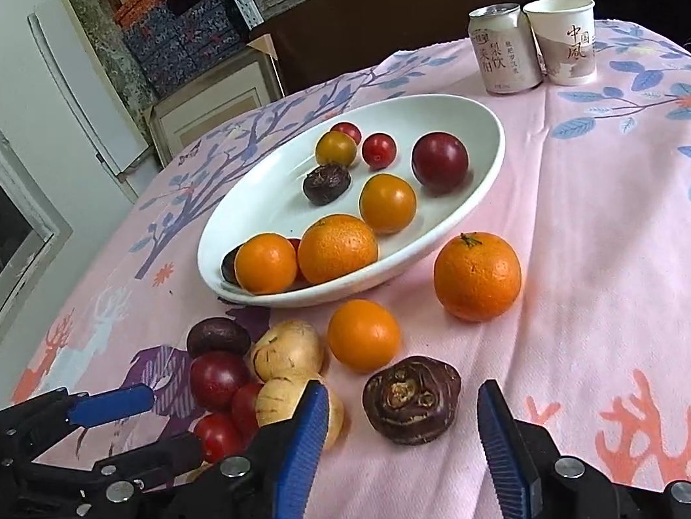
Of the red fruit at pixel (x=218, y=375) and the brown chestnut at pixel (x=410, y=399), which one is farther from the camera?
Farther: the red fruit

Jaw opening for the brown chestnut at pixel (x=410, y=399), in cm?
The brown chestnut at pixel (x=410, y=399): about 4.4 cm.

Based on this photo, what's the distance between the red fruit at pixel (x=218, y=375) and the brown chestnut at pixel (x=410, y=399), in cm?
Around 11.4 cm.

